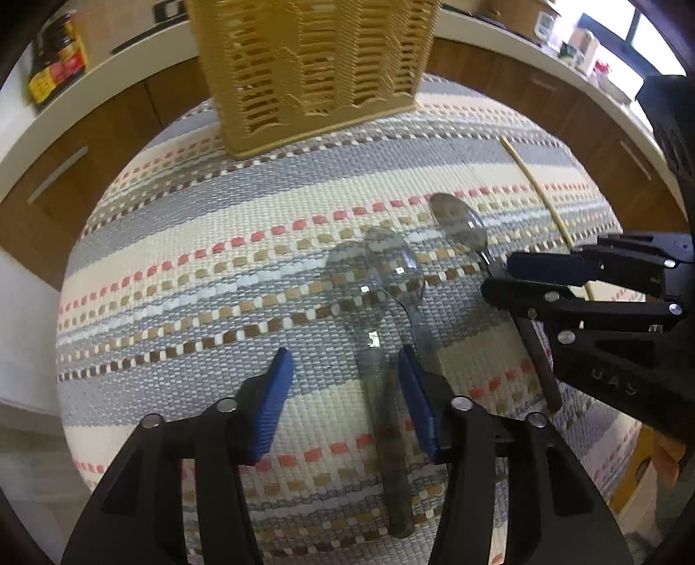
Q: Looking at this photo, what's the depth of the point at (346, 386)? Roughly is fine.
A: About 0.12 meters from the camera.
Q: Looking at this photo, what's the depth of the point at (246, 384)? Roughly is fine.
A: About 0.09 meters from the camera.
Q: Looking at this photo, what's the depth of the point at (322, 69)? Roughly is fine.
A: About 0.14 meters from the camera.
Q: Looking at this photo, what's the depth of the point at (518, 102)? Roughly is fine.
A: About 0.43 meters from the camera.
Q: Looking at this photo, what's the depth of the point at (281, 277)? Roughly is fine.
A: About 0.14 meters from the camera.
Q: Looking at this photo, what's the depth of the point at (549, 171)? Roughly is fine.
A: About 0.20 meters from the camera.
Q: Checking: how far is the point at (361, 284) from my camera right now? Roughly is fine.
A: It's about 0.14 meters away.
